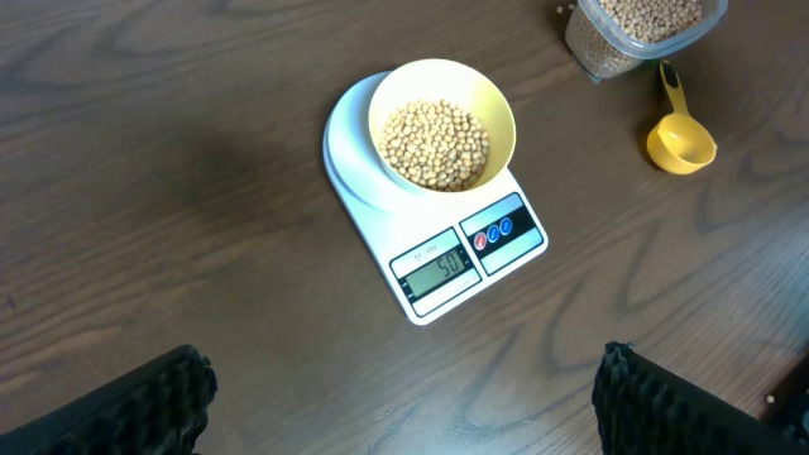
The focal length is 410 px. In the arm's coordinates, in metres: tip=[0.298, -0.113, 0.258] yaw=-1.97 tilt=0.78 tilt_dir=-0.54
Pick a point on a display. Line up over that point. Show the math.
Display: pixel (439, 267)
Spot straight below the gripper: (359, 365)
Gap right in the picture ≈ 0.064 m
Gap up in the picture ≈ 0.081 m
Picture right, in the arm's axes = (cos(yaw), sin(yaw)) = (cos(-1.97), sin(-1.97)) = (-0.389, -0.921)
Picture up, in the arm's axes = (-sin(yaw), cos(yaw)) = (0.921, -0.389)
Move = gap right × picture right + gap up × picture up = 0.064 × (-0.389, -0.921) + 0.081 × (0.921, -0.389) = (0.050, -0.090) m
Target = tip + move = (0.298, -0.113) + (0.050, -0.090) = (0.348, -0.203) m
Length of the move = √(0.050² + (-0.090)²) = 0.103 m
Lined up to begin with (within 0.02 m)? 0.103 ≥ 0.02, so no
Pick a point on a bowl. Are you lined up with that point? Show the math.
Bowl: pixel (499, 106)
Spot straight below the gripper: (359, 365)
Gap right in the picture ≈ 0.103 m
Gap up in the picture ≈ 0.208 m
Picture right, in the arm's axes = (cos(yaw), sin(yaw)) = (cos(-1.97), sin(-1.97)) = (-0.389, -0.921)
Picture up, in the arm's axes = (-sin(yaw), cos(yaw)) = (0.921, -0.389)
Move = gap right × picture right + gap up × picture up = 0.103 × (-0.389, -0.921) + 0.208 × (0.921, -0.389) = (0.152, -0.176) m
Target = tip + move = (0.298, -0.113) + (0.152, -0.176) = (0.450, -0.289) m
Length of the move = √(0.152² + (-0.176)²) = 0.233 m
Lined up (within 0.02 m)? 0.233 ≥ 0.02, so no
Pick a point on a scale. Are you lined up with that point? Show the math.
Scale: pixel (506, 247)
Spot straight below the gripper: (359, 365)
Gap right in the picture ≈ 0.128 m
Gap up in the picture ≈ 0.104 m
Picture right, in the arm's axes = (cos(yaw), sin(yaw)) = (cos(-1.97), sin(-1.97)) = (-0.389, -0.921)
Picture up, in the arm's axes = (-sin(yaw), cos(yaw)) = (0.921, -0.389)
Move = gap right × picture right + gap up × picture up = 0.128 × (-0.389, -0.921) + 0.104 × (0.921, -0.389) = (0.046, -0.158) m
Target = tip + move = (0.298, -0.113) + (0.046, -0.158) = (0.344, -0.271) m
Length of the move = √(0.046² + (-0.158)²) = 0.165 m
Lined up (within 0.02 m)? 0.165 ≥ 0.02, so no
